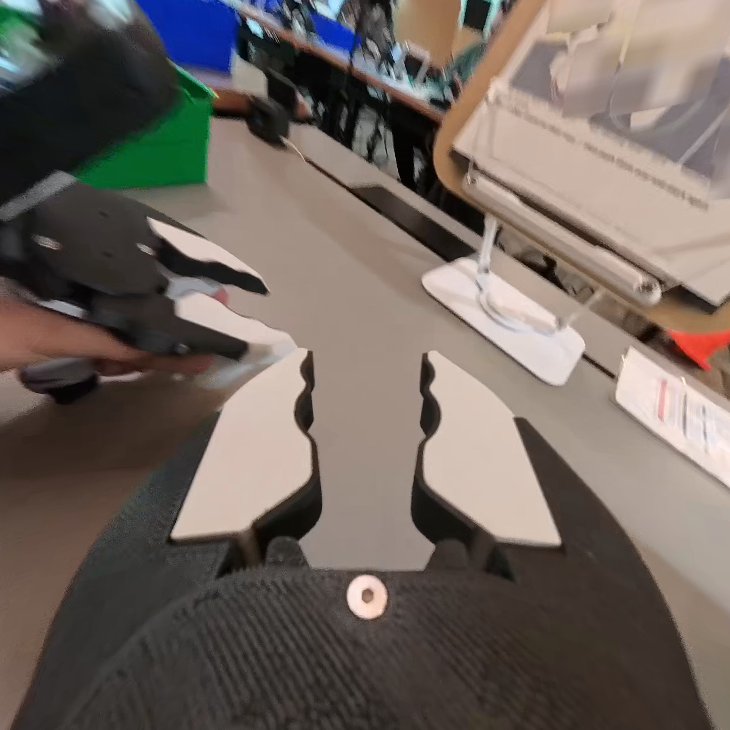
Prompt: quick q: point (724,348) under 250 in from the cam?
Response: Yes

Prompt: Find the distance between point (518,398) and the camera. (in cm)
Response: About 35.6 cm.

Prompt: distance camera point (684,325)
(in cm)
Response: Around 28.2 cm.

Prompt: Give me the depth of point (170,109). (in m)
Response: Close to 0.112 m.

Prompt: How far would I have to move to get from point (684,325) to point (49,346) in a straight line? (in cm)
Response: Just about 44.2 cm.

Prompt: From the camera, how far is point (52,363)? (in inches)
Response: Depth: 7.3 in.

